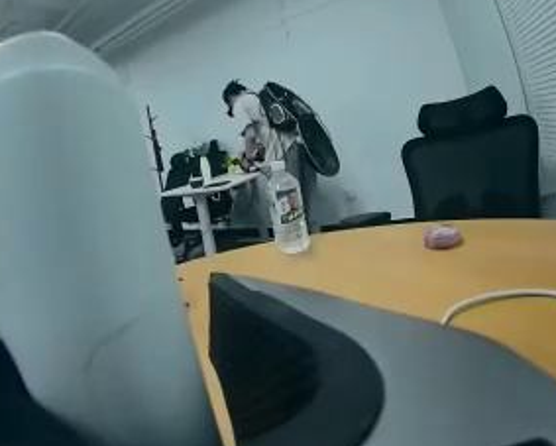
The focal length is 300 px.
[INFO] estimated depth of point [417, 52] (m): 2.3
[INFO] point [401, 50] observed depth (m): 2.4
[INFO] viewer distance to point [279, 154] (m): 2.2
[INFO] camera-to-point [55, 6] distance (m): 2.6
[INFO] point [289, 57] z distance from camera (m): 2.7
